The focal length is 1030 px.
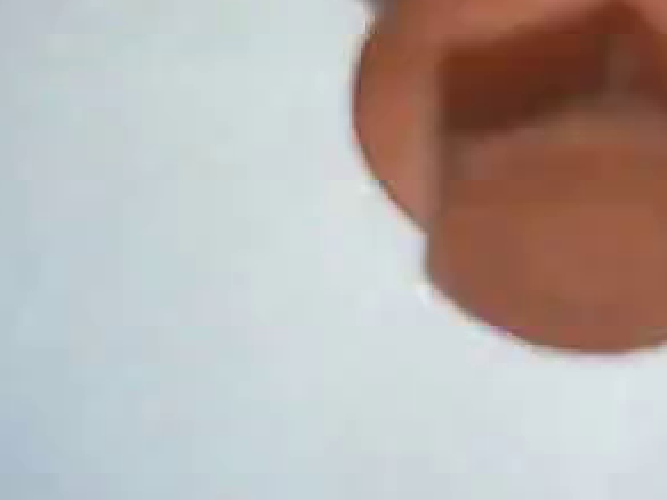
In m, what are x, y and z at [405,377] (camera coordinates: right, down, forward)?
(0.014, 0.024, 0.196)

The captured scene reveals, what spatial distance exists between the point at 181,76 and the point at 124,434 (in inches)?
2.90

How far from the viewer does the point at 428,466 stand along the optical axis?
0.20m

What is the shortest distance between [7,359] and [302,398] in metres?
0.06

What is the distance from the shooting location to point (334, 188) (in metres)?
0.18

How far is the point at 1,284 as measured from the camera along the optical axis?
0.19 metres

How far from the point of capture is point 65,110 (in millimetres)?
173

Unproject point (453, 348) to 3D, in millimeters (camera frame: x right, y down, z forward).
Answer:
(22, 18, 193)

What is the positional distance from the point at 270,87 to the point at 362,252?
0.03 m

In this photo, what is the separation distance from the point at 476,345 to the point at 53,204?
3.19 inches

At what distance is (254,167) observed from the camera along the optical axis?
0.582ft

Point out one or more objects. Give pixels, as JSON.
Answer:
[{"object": "copper-coloured bolt", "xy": [601, 149]}]

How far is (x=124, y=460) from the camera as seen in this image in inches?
8.05

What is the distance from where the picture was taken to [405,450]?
203 millimetres

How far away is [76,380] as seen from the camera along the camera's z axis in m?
0.20
